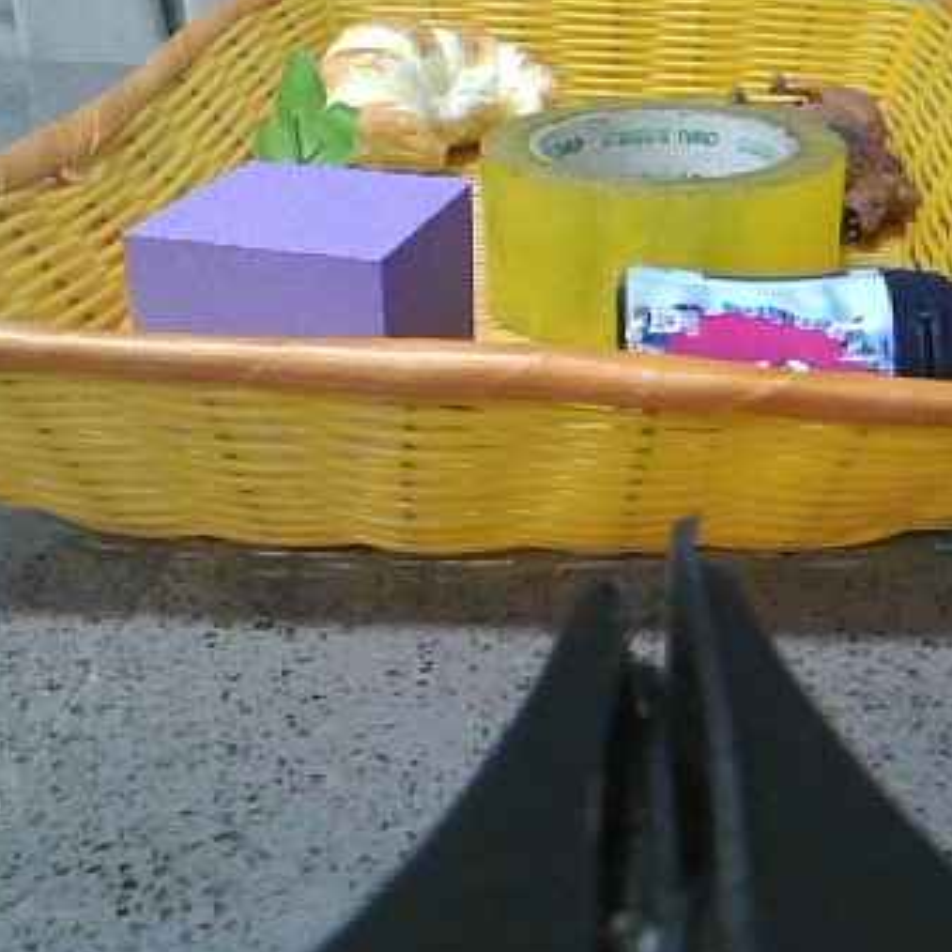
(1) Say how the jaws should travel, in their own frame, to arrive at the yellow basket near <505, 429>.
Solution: 2.8cm left; 4.4cm down; 13.9cm forward
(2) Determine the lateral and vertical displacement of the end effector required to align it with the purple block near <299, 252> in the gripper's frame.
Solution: 7.5cm left; 2.2cm down
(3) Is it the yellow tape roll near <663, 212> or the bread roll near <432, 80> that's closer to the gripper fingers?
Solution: the yellow tape roll
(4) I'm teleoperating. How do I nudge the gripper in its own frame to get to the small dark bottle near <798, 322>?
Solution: 3.2cm right; 4.2cm down; 19.0cm forward
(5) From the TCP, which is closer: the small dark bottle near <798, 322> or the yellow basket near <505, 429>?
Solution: the yellow basket
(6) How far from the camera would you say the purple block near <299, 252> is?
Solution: about 29.4cm
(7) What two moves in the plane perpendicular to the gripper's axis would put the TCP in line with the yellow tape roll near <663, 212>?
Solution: 0.3cm right; 3.7cm down
